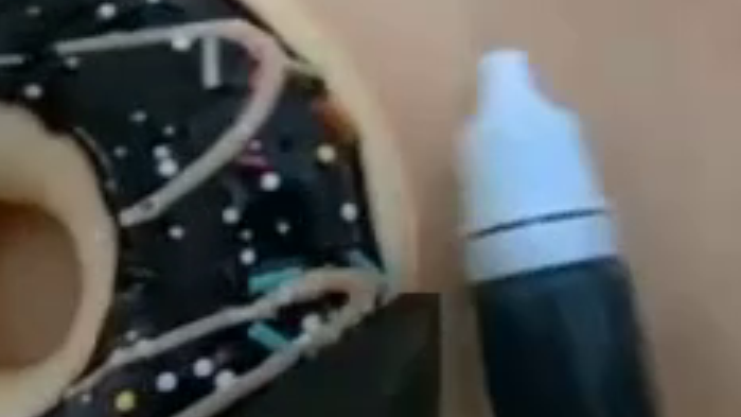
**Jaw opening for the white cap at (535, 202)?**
0.014 m

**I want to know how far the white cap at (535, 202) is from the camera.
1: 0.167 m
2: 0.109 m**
2

